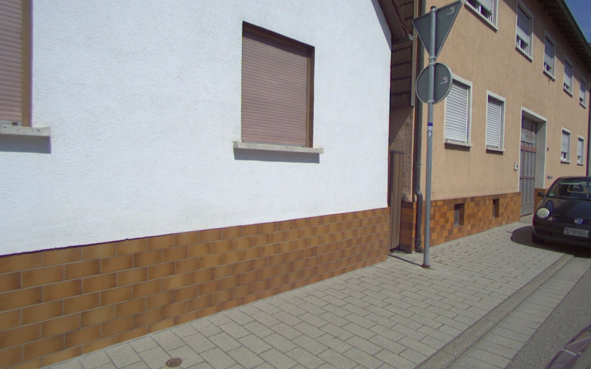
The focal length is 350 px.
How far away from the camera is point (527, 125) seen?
39.5 feet

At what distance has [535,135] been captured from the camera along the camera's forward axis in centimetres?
1294

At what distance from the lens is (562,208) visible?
7.02 metres

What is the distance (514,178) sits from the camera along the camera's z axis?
34.1 ft

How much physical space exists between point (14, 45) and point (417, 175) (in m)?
5.65

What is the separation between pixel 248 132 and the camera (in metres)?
3.77

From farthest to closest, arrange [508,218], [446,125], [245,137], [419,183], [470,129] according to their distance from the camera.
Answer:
[508,218]
[470,129]
[446,125]
[419,183]
[245,137]

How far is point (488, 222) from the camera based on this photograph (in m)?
8.83

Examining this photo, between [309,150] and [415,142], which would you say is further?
[415,142]

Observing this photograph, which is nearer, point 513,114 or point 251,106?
point 251,106

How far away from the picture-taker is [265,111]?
3.91m

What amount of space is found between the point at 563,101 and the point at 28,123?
59.1 feet

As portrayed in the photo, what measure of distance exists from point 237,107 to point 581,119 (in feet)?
67.8

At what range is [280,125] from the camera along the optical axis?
407 cm

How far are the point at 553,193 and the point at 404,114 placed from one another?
14.0ft

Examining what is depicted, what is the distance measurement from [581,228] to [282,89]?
644 cm

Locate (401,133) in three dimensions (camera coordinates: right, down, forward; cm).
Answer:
(192, -90, 643)

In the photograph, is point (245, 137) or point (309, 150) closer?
point (245, 137)

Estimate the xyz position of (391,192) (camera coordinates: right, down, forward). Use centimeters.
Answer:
(161, 12, 598)

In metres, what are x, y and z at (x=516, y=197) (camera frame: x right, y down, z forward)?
(6.33, 0.35, 10.32)

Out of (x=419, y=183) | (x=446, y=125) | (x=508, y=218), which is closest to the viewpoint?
(x=419, y=183)

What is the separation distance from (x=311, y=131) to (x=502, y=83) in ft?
24.4

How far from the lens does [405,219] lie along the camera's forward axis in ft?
20.7
